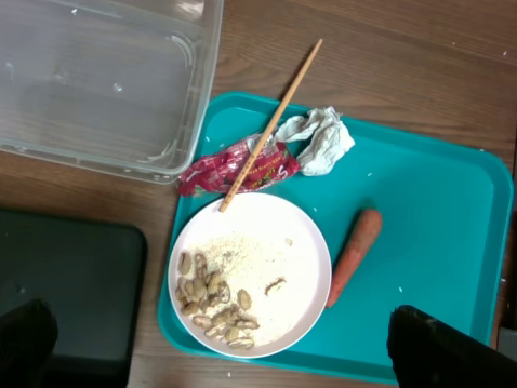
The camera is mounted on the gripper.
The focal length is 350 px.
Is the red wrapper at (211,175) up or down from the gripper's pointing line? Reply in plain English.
In the gripper frame, the vertical direction toward the red wrapper at (211,175) is down.
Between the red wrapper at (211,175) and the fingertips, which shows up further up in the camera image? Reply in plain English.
In the camera image, the red wrapper at (211,175) appears further up.
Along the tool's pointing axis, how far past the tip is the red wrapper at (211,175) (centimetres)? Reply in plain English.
The approach depth from the fingertips to the red wrapper at (211,175) is about 28.5 cm.
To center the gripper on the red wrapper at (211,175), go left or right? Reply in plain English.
With respect to the fingers, the red wrapper at (211,175) is located on the left.
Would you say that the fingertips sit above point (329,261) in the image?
No.
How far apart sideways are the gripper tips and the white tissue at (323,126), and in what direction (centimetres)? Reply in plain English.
To line the gripper up with the white tissue at (323,126), it needs to move 10.7 cm right.
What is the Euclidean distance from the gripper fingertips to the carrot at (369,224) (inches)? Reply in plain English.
The distance separating the carrot at (369,224) from the fingertips is 14.0 in.
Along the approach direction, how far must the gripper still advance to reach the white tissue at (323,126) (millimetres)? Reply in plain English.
Only counting the approach direction, the white tissue at (323,126) is forward of the fingertip plane by 296 mm.
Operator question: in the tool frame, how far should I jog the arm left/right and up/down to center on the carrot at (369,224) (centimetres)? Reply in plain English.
In gripper coordinates, pointing the fingers straight at the carrot at (369,224) calls for a shift of 17.0 cm right and 13.8 cm down.
